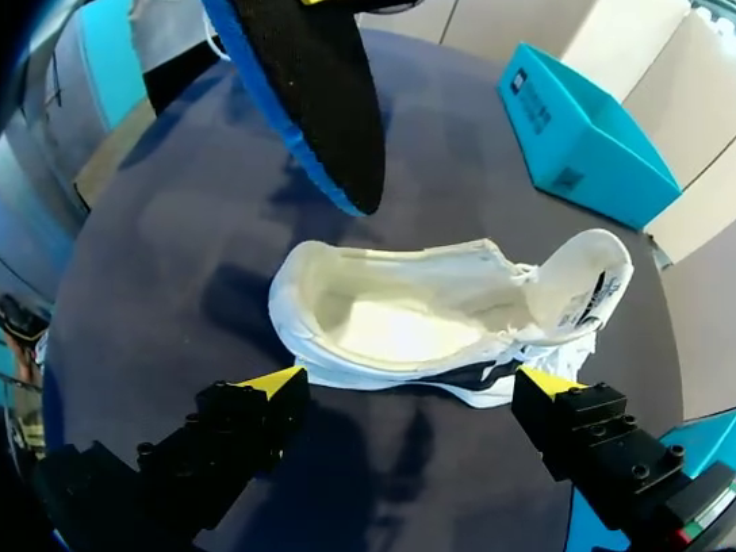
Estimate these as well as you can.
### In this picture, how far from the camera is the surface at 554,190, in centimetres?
35.4 centimetres.

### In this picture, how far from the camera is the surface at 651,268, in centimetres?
34.5 centimetres.

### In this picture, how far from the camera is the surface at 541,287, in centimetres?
15.8 centimetres.

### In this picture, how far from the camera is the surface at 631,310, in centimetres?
29.3 centimetres.

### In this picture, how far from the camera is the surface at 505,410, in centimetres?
22.2 centimetres.

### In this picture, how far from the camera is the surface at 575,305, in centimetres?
12.7 centimetres.

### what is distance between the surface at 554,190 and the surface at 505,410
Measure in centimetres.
33.1 centimetres.

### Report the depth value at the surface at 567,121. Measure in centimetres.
27.9 centimetres.

